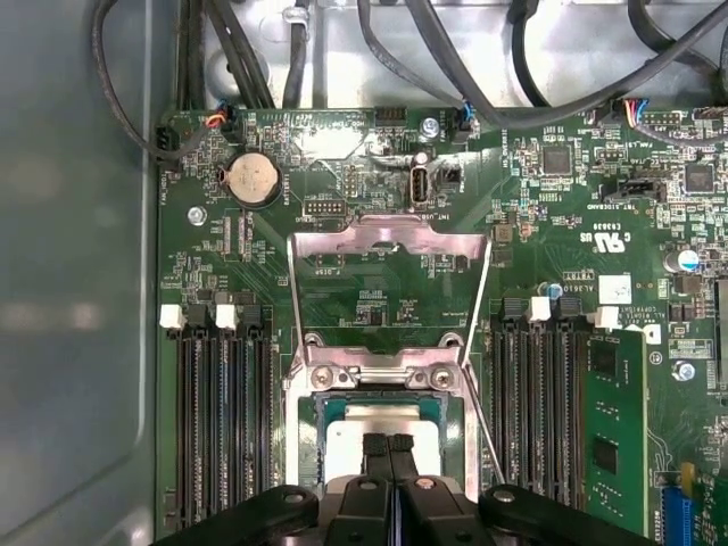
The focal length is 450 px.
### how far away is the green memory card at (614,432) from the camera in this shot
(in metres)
0.16 m

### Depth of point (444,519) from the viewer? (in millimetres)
93 mm

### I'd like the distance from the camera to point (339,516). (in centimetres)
9 cm

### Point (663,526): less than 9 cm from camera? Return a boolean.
false

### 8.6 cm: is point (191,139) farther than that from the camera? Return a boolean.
true

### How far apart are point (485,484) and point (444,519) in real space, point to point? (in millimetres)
94 mm

